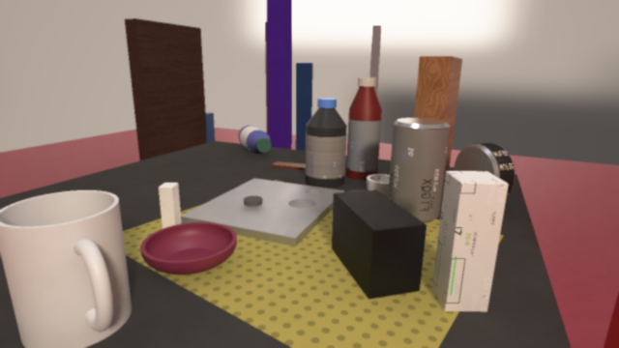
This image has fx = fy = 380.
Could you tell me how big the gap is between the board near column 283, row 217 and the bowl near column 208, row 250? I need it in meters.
0.029 m
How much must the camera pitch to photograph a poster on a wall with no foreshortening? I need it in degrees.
16 deg
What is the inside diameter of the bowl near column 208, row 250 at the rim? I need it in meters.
0.079 m
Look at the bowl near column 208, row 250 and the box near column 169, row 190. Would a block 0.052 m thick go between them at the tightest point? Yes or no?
no
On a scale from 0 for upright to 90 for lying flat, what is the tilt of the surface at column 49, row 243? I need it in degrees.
0 deg
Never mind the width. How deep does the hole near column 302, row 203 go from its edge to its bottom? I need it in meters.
0.006 m
